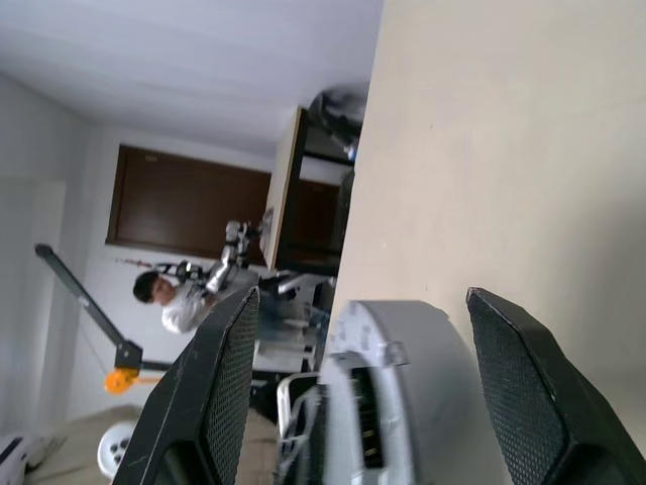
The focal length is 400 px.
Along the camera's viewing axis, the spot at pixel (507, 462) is 8.2 centimetres out.
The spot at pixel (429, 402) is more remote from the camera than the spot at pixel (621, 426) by 3.6 centimetres.
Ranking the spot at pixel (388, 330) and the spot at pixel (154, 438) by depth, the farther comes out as the spot at pixel (388, 330).
